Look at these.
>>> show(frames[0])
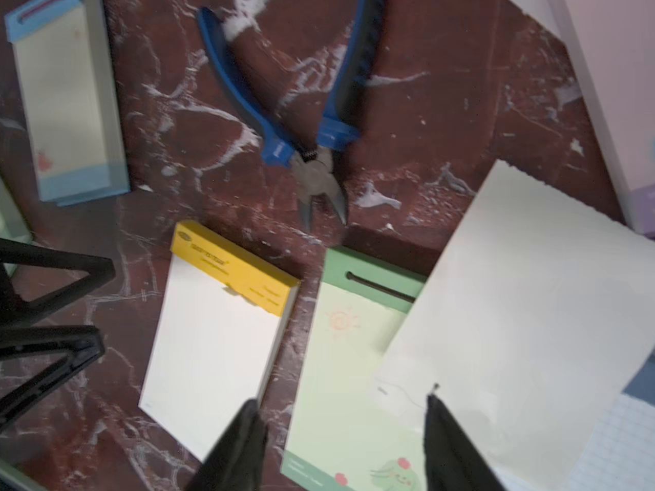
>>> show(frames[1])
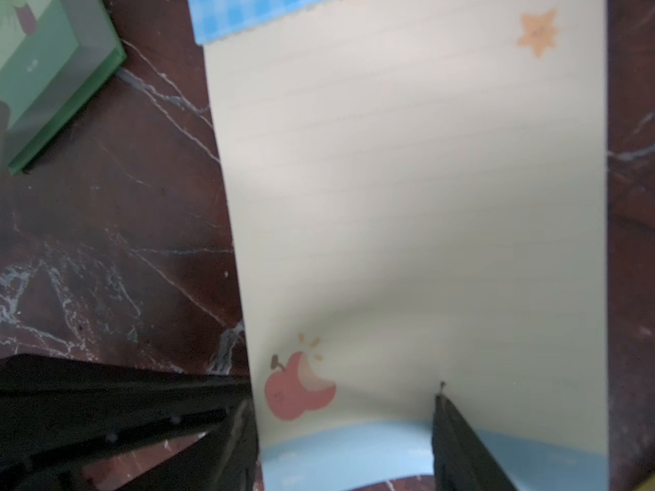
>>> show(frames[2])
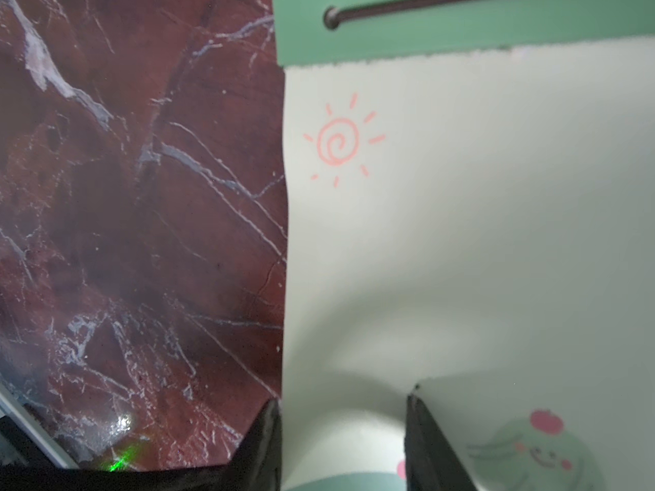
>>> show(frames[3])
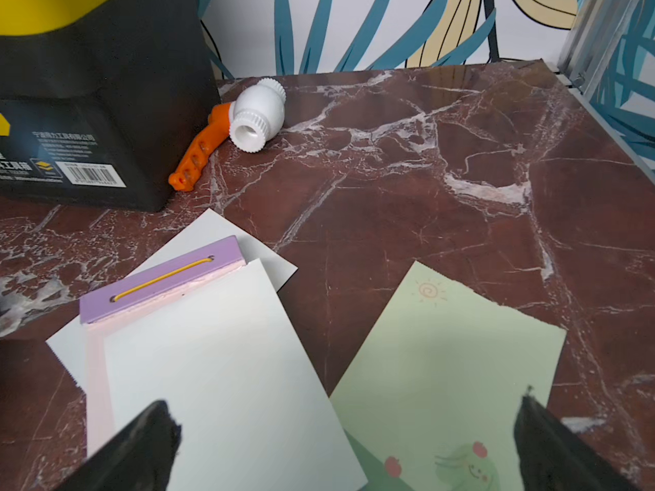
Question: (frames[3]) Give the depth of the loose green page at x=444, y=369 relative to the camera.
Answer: From where the picture was taken, the loose green page at x=444, y=369 is about 18.7 centimetres away.

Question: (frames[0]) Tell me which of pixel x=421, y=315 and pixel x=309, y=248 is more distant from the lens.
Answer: Between pixel x=421, y=315 and pixel x=309, y=248, the more distant from the lens is pixel x=309, y=248.

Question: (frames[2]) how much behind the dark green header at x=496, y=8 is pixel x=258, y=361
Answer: The front-to-back separation from the dark green header at x=496, y=8 back to pixel x=258, y=361 is 8.3 centimetres.

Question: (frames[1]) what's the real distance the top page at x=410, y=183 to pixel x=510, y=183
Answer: The segment joining the top page at x=410, y=183 and pixel x=510, y=183 has a length of 2.4 centimetres.

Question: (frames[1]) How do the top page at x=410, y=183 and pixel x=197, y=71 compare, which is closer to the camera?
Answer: In the comparison between the top page at x=410, y=183 and pixel x=197, y=71, the closer to the camera is the top page at x=410, y=183.

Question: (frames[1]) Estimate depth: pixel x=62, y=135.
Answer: From the lens, pixel x=62, y=135 is about 14.8 centimetres away.

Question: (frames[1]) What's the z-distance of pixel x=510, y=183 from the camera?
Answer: From the lens, pixel x=510, y=183 is about 8.1 centimetres away.

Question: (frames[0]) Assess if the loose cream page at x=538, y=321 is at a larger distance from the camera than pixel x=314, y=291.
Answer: no

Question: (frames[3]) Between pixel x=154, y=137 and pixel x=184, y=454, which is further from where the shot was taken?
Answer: Given pixel x=184, y=454 and pixel x=154, y=137, the farther one from the lens is pixel x=154, y=137.

